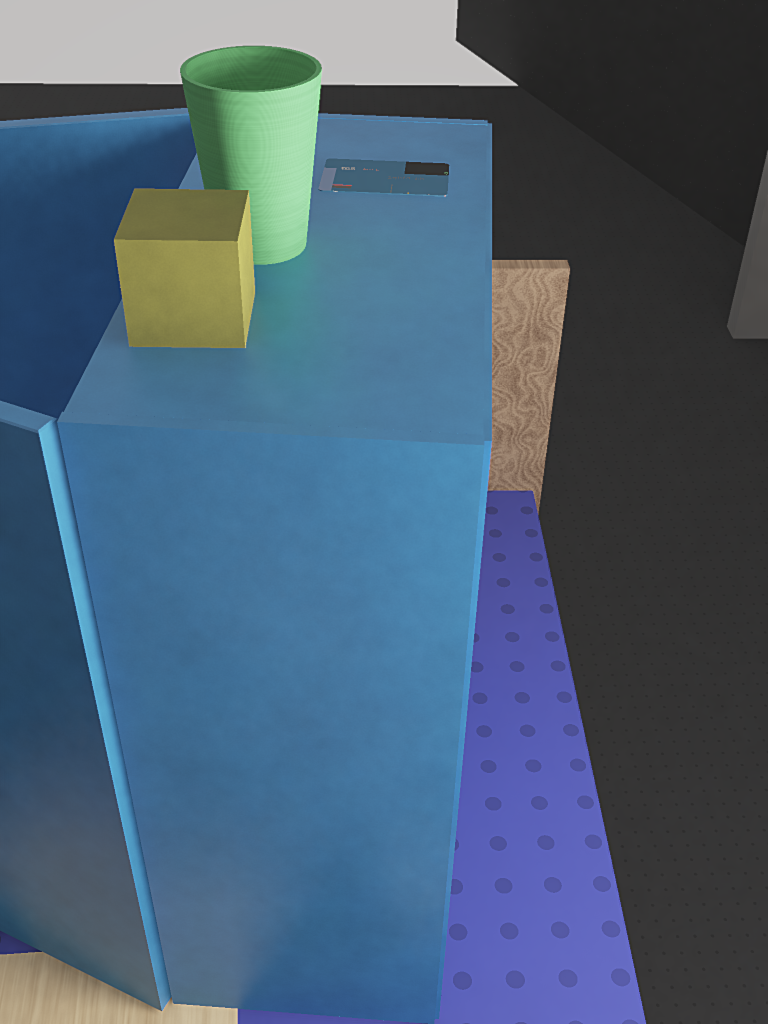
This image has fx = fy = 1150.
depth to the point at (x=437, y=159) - 81 centimetres
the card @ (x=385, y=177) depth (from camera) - 78 centimetres
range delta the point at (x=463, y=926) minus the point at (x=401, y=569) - 36 centimetres
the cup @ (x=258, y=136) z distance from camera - 62 centimetres
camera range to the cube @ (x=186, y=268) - 58 centimetres
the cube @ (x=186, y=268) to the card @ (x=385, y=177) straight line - 25 centimetres
